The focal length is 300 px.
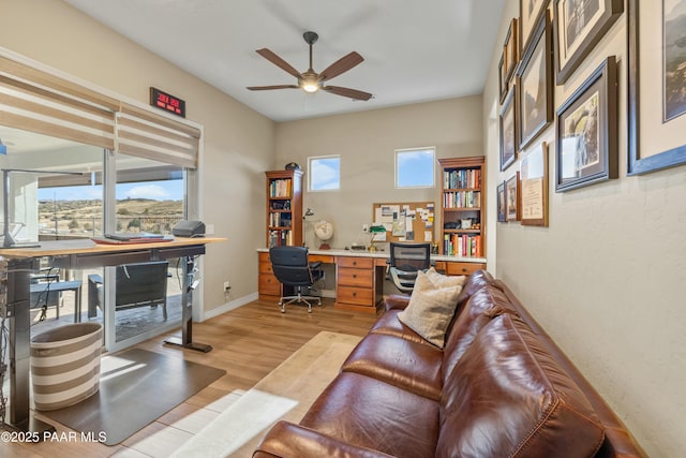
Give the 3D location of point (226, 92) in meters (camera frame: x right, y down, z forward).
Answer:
(-1.58, -1.86, 4.04)

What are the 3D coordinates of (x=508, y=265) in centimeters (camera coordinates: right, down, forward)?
(128, 28, 230)

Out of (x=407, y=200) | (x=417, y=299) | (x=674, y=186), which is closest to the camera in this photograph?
(x=674, y=186)

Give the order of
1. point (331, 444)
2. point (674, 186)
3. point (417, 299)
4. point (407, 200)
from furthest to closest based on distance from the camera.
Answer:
1. point (407, 200)
2. point (417, 299)
3. point (331, 444)
4. point (674, 186)

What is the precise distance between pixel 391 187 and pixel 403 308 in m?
2.38

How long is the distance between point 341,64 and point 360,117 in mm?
2154

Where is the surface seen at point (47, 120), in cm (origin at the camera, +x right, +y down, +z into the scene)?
(-227, -83, 228)

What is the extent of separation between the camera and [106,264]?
76.2 inches

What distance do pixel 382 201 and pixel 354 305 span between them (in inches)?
63.6

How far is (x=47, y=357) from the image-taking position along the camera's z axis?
1864 mm

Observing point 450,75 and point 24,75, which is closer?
point 24,75

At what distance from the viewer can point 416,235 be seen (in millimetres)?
4387

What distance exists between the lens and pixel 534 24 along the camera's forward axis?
60.6 inches

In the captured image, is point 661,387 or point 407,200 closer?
point 661,387

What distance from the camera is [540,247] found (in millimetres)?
1494

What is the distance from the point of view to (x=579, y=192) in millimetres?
1068

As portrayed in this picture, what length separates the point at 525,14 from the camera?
1768 millimetres

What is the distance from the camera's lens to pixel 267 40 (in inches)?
114

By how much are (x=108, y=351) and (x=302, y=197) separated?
10.4 ft

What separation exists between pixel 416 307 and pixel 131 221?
9.52 ft

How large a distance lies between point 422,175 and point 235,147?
2.77 metres

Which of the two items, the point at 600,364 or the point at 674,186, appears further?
the point at 600,364

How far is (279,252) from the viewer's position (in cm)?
399
